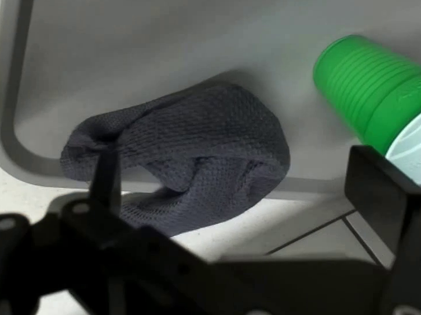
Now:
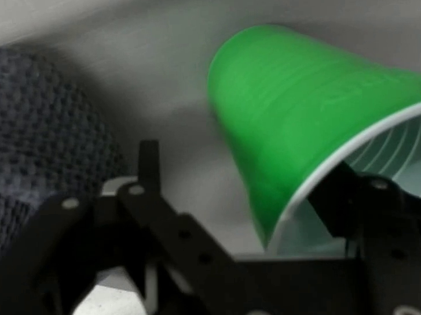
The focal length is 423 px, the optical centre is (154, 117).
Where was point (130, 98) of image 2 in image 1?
[271, 92]
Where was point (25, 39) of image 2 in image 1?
[218, 73]
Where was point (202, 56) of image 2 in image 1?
[311, 61]
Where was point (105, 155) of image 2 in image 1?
[278, 130]
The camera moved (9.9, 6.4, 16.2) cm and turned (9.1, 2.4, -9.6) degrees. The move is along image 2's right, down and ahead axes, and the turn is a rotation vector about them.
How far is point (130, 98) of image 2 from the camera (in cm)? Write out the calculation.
Match in image 1: (271, 92)
Lens distortion: small
Without the rotation = (271, 92) rotated by (-9.1, -2.4, 9.6) degrees = (250, 177)
Shift in x = 250 - 130 = 120 px
Pixels from centre = 250 - 154 = 96 px
Depth = (focal length * move right - pixels from centre * move ahead) / shift = (423 * 9.9 - 96 * 16.2) / 120 = (4187.7 - 1555.2) / 120 = 2632.5 / 120 = 21.9 cm
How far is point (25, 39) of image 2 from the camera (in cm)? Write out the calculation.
Match in image 1: (218, 73)
Lens distortion: small
Without the rotation = (218, 73) rotated by (-9.1, -2.4, 9.6) degrees = (201, 150)
Shift in x = 201 - 25 = 176 px
Pixels from centre = 201 - 154 = 47 px
Depth = (focal length * move right - pixels from centre * move ahead) / shift = (423 * 9.9 - 47 * 16.2) / 176 = (4187.7 - 761.4) / 176 = 3426.3 / 176 = 19.5 cm
